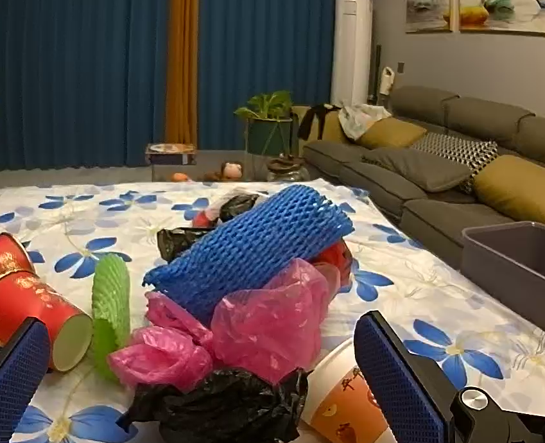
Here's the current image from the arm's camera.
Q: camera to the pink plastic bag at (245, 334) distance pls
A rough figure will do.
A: About 25 centimetres
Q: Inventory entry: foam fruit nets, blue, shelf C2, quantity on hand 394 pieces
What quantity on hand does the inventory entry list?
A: The entry lists 394 pieces on hand.
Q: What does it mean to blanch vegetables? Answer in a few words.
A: Boil briefly, then cool in ice water
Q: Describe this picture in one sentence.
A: A pile of crumpled plastic bags, a blue mesh item, paper cups and other things sits on a flower-patterned tablecloth, with a sofa and dark blue curtains in the background.
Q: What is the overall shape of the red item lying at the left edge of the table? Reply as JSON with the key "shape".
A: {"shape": "tapered cylinder"}
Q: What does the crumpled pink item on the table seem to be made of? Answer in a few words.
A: Thin plastic film
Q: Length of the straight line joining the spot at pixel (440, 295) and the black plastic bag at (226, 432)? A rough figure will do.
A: About 34 centimetres
